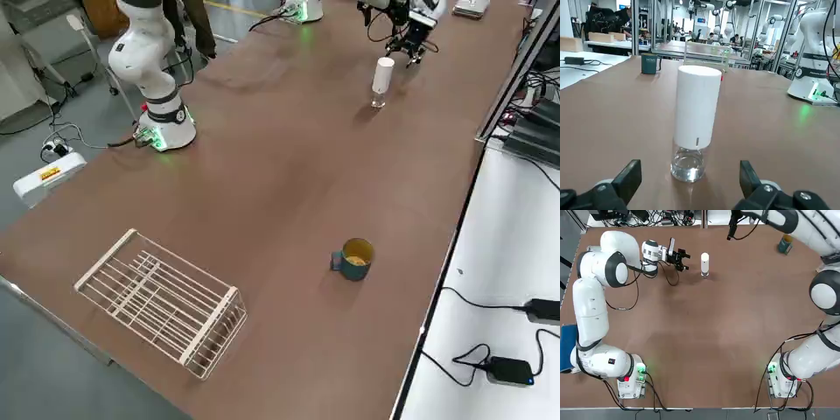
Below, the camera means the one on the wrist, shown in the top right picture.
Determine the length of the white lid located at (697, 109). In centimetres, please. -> The physical length of the white lid located at (697, 109) comes to roughly 12.5 cm.
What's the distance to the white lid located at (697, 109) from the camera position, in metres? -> From where the picture was taken, the white lid located at (697, 109) is about 0.234 m away.
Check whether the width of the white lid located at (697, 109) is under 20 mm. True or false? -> False.
